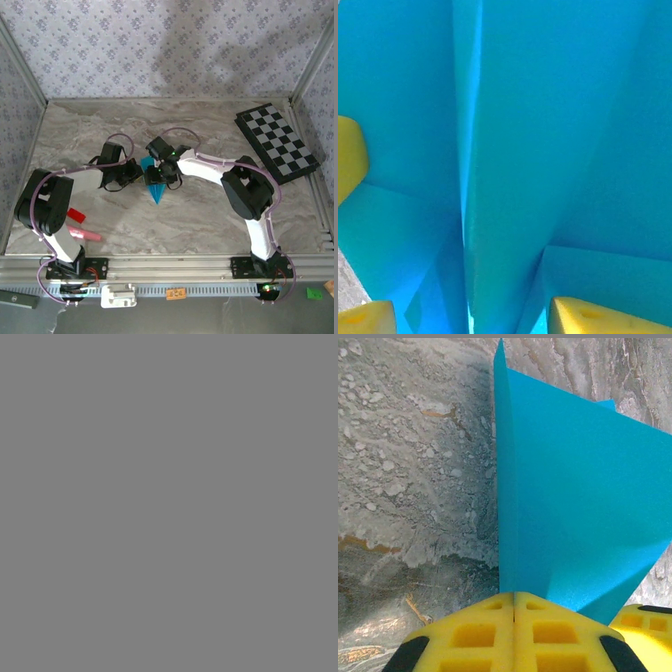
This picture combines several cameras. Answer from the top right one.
Query: How far does pixel [532, 205] lie from the point of view of this shot, in centimetres?
Result: 8.5 cm from the camera.
Query: What distance separates the paper plane near [556, 130] from the camera, in centimetres?
Result: Estimated at 8.0 cm.
Query: Estimate depth: pixel [460, 54]. [centimetres]
Result: 8.1 cm.
Query: what depth is pixel [489, 281] at
[centimetres]
Result: Approximately 8.8 cm.
Query: Let me know the depth of pixel [529, 138]. [centimetres]
Result: Maybe 7.9 cm.
